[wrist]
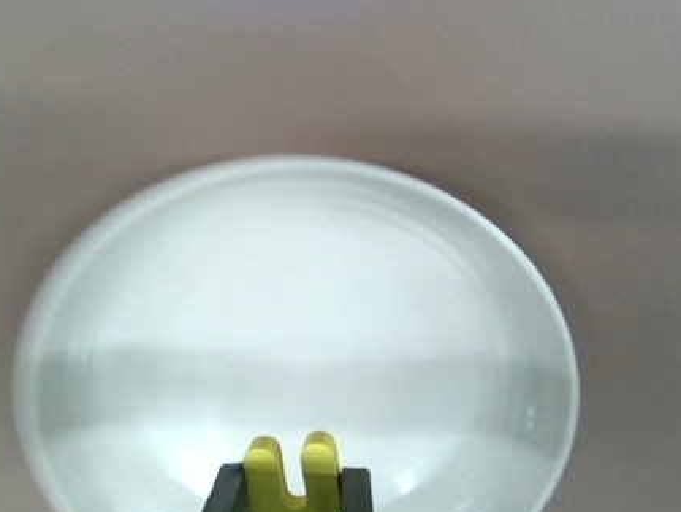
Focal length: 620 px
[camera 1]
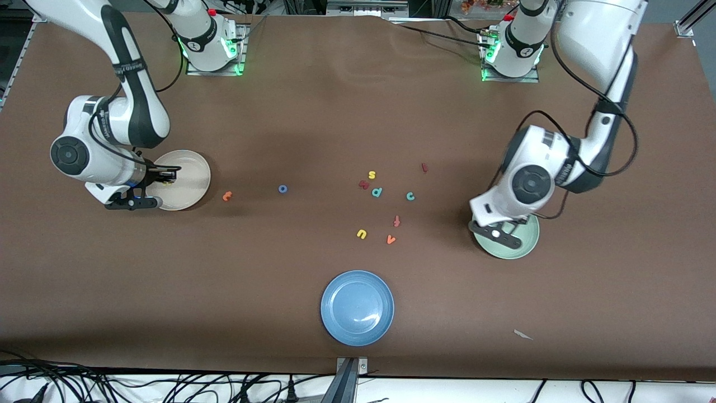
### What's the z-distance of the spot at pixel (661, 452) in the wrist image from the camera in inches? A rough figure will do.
~10 inches.

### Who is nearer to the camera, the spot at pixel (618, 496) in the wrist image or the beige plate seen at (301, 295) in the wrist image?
The beige plate seen at (301, 295) in the wrist image.

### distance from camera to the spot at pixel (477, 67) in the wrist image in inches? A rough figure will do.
~8 inches.

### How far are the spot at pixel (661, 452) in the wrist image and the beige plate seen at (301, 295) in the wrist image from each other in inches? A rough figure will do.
~7 inches.

